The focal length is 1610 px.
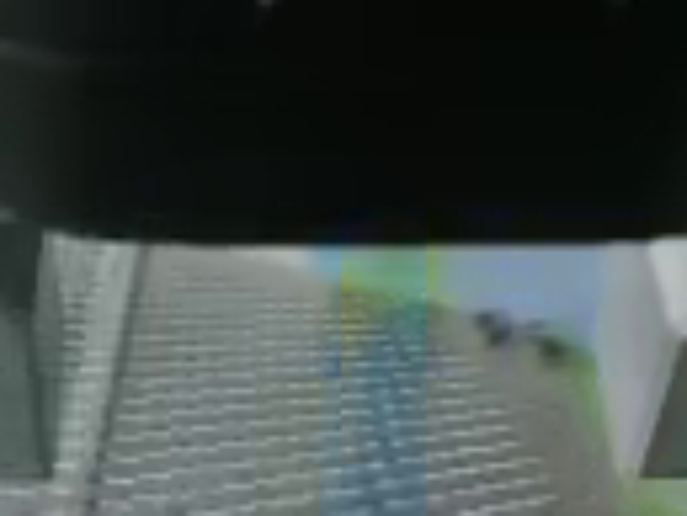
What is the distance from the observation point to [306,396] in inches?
26.14

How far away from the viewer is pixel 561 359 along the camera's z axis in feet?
2.730

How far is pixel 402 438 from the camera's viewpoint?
0.644 m

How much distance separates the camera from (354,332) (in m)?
0.778

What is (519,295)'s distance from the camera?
108.7cm

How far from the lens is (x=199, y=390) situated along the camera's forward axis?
0.633 m

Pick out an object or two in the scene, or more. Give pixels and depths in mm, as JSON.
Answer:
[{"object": "post", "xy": [103, 380], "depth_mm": 465}]

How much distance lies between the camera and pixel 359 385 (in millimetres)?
694

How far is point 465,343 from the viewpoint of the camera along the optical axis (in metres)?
0.811
